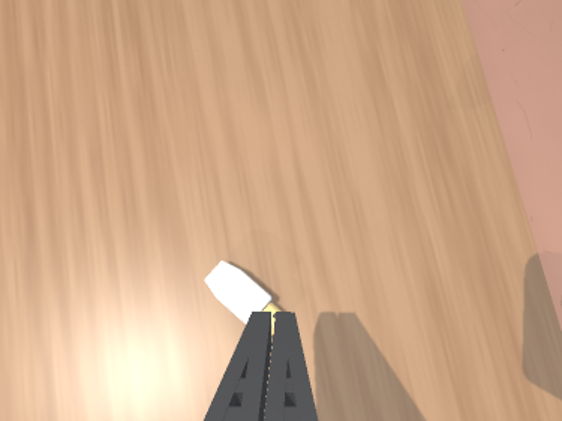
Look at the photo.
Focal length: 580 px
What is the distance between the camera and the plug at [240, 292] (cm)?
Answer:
16.5 centimeters
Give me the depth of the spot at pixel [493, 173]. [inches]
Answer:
7.0 inches
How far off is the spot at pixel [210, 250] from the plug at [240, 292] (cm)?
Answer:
1.8 centimeters
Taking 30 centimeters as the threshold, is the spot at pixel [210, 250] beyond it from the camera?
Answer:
no
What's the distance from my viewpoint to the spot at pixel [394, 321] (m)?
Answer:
0.168 meters
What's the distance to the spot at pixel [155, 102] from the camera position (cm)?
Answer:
18.8 centimeters
